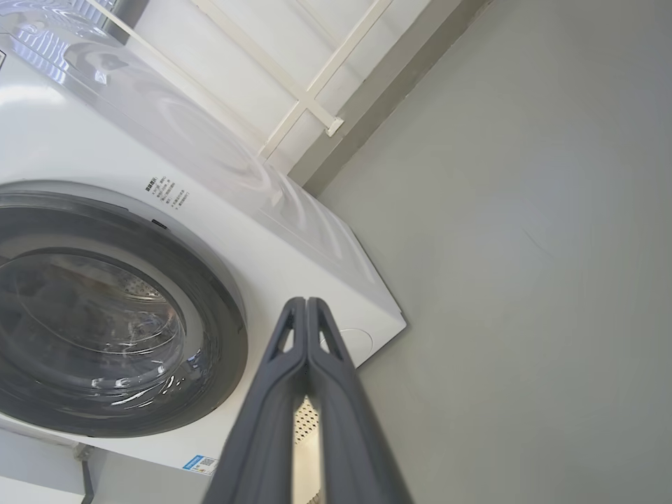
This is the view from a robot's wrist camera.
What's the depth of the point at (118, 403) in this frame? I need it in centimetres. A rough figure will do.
about 53 centimetres
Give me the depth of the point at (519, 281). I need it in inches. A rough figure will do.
about 21 inches
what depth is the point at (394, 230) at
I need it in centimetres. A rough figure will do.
about 81 centimetres
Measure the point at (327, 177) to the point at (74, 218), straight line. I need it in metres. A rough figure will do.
about 0.94 metres
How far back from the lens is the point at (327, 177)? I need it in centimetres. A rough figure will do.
about 121 centimetres
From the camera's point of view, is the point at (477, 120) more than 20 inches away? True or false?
true
